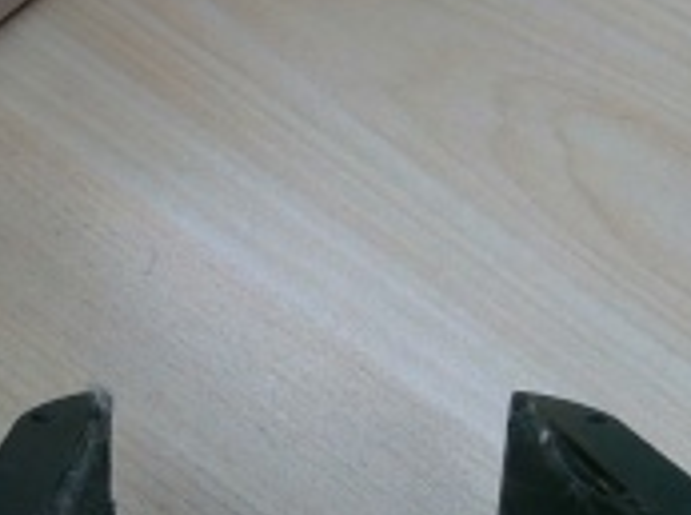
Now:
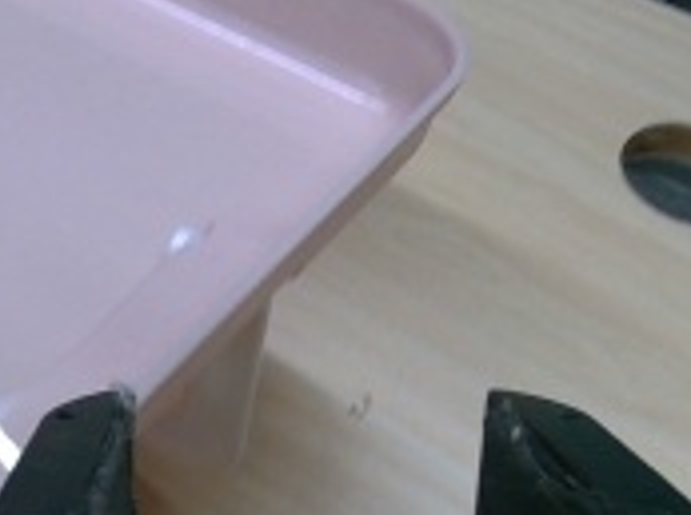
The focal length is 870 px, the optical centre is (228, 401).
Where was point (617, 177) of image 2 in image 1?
out of view
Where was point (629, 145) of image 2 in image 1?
out of view
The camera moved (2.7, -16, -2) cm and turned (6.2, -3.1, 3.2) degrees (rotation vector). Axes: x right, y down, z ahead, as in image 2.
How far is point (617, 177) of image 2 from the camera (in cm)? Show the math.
Match in image 1: out of view, so can't triangulate
Estimated depth ≈ 30.1 cm
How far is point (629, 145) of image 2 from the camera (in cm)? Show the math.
Match in image 1: out of view, so can't triangulate
Estimated depth ≈ 31.4 cm
